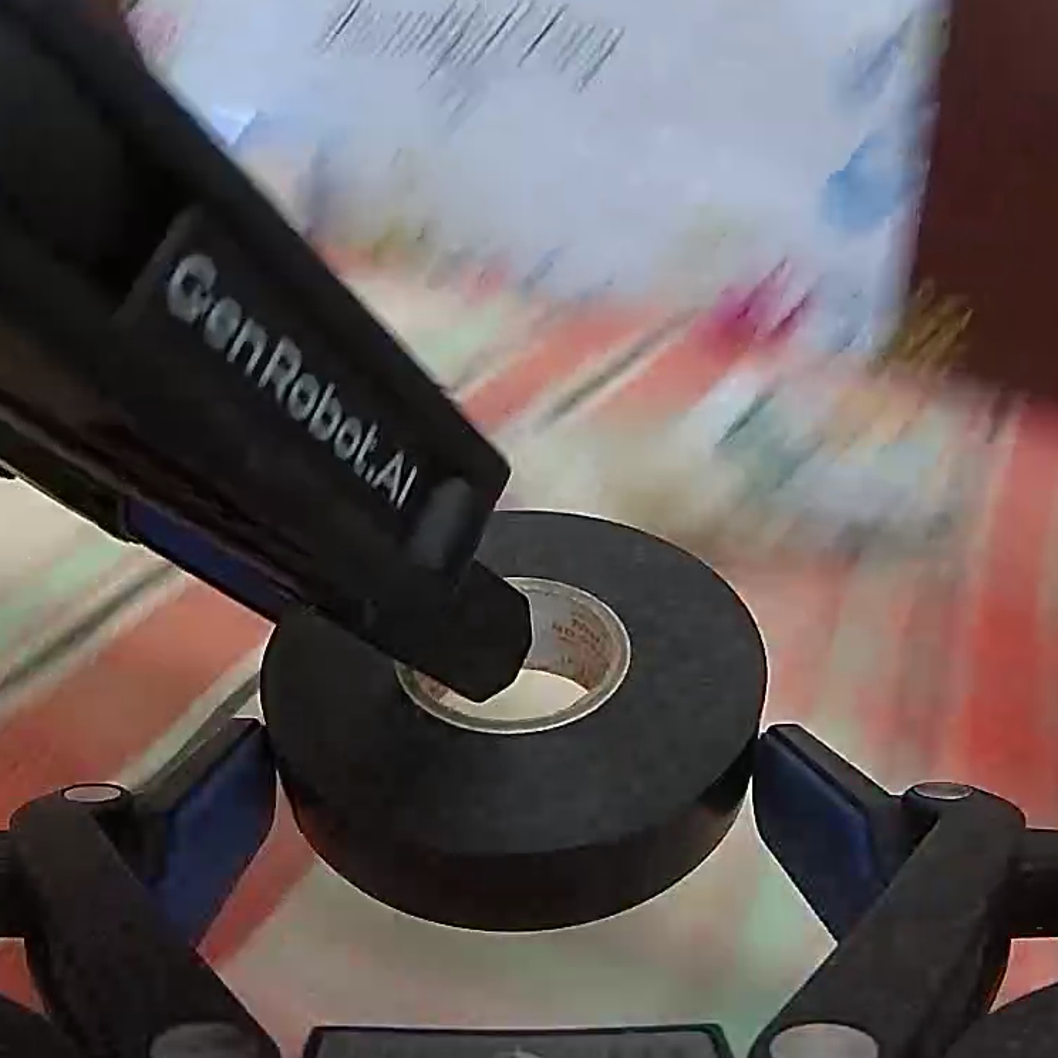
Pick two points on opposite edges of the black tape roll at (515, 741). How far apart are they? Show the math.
Real span: about 6.4 cm
Edges: (304, 833), (756, 625)
Span in the image = sqrt((756 - 304)^2 + (833 - 625)^2) = 498 px
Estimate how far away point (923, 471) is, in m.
0.385
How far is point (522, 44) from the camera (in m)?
0.518
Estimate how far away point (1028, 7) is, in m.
0.410
